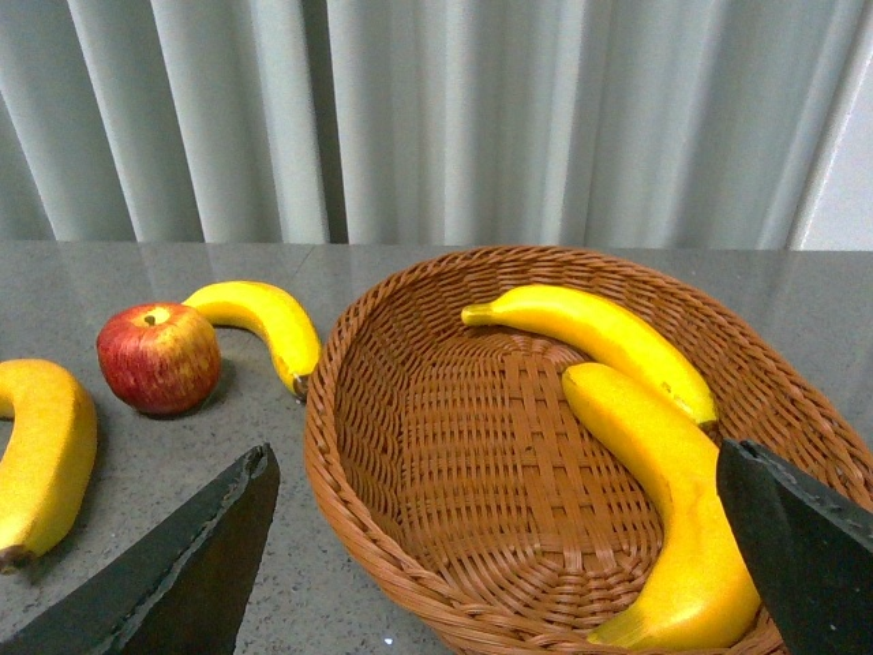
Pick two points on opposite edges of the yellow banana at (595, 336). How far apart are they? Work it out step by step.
True size ≈ 15.7 cm
Endpoints: (501, 296), (705, 384)
Size in the image = sqrt((705 - 501)^2 + (384 - 296)^2) = 222 px
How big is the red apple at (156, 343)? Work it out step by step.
True size ≈ 7.4 cm
Endpoints: (149, 304), (170, 414)
Size in the image = sqrt((170 - 149)^2 + (414 - 304)^2) = 112 px
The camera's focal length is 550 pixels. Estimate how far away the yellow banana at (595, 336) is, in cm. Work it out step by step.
Distance from the camera = focal length * true size / size in the image = 550 * 15.7 / 222 = 38.9 cm
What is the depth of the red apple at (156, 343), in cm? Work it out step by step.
Distance from the camera = focal length * true size / size in the image = 550 * 7.4 / 112 = 36.3 cm
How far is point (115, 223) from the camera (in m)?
0.676
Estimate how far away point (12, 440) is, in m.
0.290
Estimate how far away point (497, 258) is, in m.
0.430
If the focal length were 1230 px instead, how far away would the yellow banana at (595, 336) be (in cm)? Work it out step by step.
Distance from the camera = focal length * true size / size in the image = 1230 * 15.7 / 222 = 87.0 cm
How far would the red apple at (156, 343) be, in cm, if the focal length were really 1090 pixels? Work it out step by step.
Distance from the camera = focal length * true size / size in the image = 1090 * 7.4 / 112 = 72.0 cm
